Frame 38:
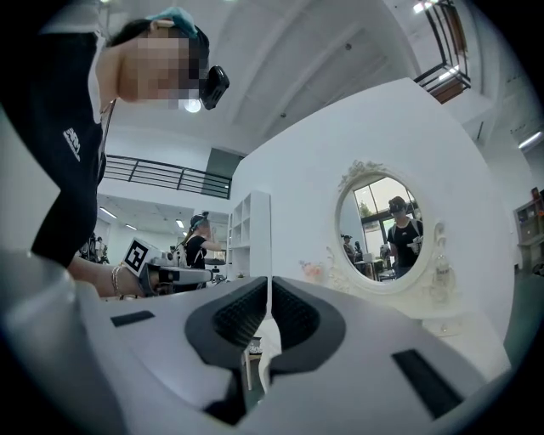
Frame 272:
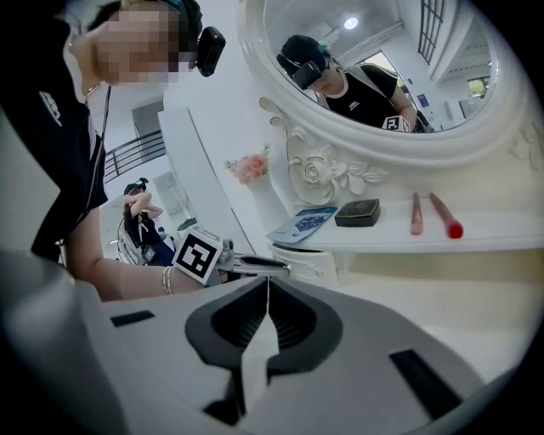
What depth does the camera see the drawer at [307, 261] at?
0.22 m
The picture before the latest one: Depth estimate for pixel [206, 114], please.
3.44 m
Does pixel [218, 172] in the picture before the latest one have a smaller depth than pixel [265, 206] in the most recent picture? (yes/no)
no
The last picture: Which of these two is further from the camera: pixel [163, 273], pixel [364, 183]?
pixel [364, 183]
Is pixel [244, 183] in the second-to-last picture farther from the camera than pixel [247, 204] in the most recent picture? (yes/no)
yes
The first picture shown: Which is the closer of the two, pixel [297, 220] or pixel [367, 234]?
pixel [367, 234]
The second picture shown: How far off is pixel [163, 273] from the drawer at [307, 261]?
0.25 m
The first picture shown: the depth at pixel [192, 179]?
3.50 m
